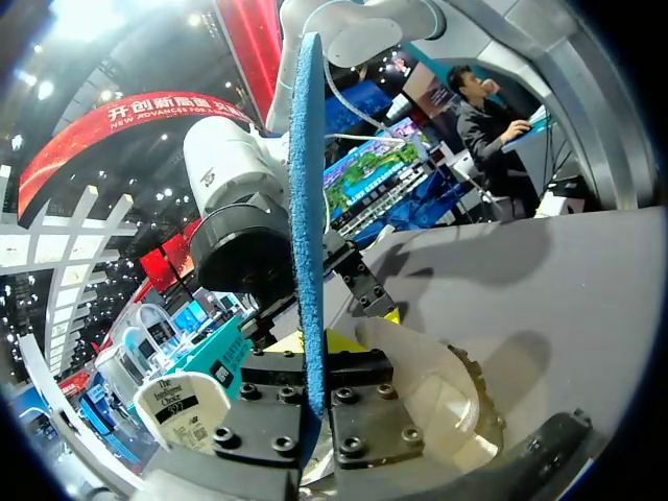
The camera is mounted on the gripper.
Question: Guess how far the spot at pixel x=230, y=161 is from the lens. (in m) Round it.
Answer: I'd say 0.2 m.

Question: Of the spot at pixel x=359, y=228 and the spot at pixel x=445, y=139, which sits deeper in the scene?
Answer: It would be the spot at pixel x=445, y=139.

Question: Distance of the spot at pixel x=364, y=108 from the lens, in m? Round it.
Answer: Close to 2.2 m.

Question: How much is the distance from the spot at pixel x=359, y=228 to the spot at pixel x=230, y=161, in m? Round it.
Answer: Best guess: 2.2 m.

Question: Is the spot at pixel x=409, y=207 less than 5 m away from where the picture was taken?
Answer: Yep.

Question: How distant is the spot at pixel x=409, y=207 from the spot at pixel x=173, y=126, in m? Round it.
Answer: Around 4.7 m.

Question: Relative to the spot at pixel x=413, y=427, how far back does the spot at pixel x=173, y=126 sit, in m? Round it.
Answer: Roughly 3.2 m farther from the camera.

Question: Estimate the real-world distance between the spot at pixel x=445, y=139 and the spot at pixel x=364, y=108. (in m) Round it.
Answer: 3.0 m or so.

